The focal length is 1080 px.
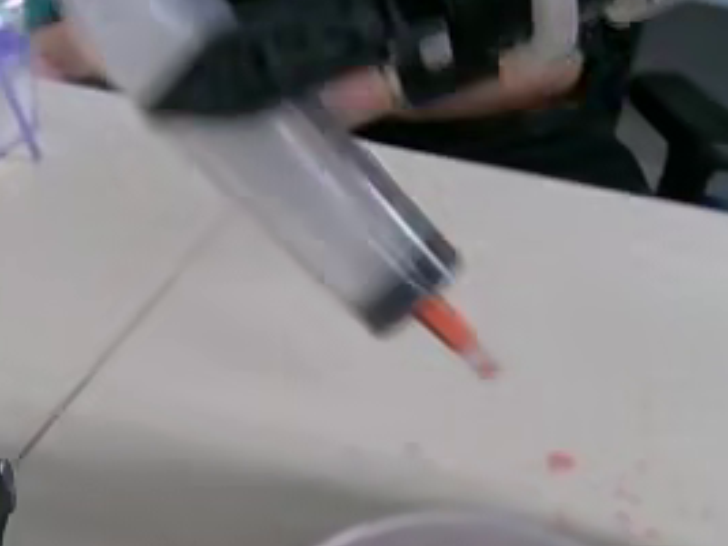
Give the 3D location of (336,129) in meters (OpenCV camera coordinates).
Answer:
(-0.008, -0.037, 0.290)

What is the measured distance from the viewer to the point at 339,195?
0.942 feet

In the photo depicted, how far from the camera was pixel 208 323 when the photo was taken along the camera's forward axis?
0.500 m

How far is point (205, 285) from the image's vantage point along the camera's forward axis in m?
0.534

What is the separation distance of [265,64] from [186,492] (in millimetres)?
188

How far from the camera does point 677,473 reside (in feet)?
1.462

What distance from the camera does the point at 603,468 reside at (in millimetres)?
442

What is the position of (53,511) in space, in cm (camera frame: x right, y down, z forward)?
(-11.2, 8.6, 37.2)

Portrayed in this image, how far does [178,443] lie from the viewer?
419 millimetres

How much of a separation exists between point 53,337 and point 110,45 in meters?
0.238

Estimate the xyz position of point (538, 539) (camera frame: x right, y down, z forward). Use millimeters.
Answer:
(39, 61, 243)

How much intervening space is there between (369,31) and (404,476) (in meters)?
0.201

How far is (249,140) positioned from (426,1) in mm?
55

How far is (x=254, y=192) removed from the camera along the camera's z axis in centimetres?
28.6

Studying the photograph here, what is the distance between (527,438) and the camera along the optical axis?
45.2 centimetres

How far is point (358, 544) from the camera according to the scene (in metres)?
0.238

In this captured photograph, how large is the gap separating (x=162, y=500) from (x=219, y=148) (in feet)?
0.524
